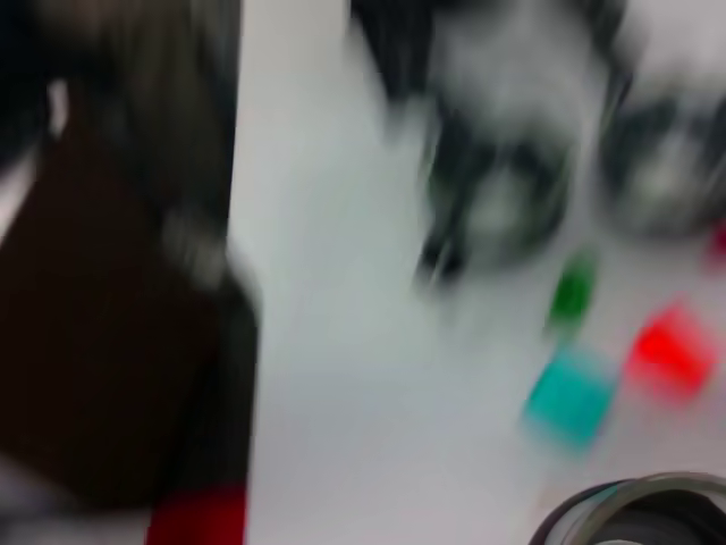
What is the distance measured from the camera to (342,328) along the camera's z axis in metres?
0.371

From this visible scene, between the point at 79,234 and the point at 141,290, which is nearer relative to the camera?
the point at 79,234

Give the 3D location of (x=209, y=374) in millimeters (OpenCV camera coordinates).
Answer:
(-282, 173, 1207)

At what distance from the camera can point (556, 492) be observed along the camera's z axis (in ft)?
1.021

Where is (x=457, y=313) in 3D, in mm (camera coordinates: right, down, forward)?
(46, 20, 362)

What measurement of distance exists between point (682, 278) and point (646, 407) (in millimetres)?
70

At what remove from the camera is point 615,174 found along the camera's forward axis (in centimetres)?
35.6

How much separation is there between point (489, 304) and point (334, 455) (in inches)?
4.37

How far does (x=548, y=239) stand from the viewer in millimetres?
370

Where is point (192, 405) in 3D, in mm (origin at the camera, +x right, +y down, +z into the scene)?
(-304, 223, 1180)

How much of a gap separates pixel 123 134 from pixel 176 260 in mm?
221

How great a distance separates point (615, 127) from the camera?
1.162 ft

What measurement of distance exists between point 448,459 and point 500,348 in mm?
62

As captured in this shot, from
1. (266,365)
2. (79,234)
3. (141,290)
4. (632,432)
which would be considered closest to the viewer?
(632,432)

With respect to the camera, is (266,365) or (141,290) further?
(141,290)

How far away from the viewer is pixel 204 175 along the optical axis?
3.950 feet

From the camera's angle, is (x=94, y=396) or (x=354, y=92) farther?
(x=94, y=396)

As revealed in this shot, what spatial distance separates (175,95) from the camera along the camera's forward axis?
1091mm

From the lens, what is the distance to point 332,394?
13.96 inches

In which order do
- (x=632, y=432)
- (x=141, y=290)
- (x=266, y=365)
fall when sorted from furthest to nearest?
(x=141, y=290)
(x=266, y=365)
(x=632, y=432)

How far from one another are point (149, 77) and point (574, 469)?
95.0 cm

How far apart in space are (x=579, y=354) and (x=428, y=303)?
3.17 inches

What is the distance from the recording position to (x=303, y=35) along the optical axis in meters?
0.474
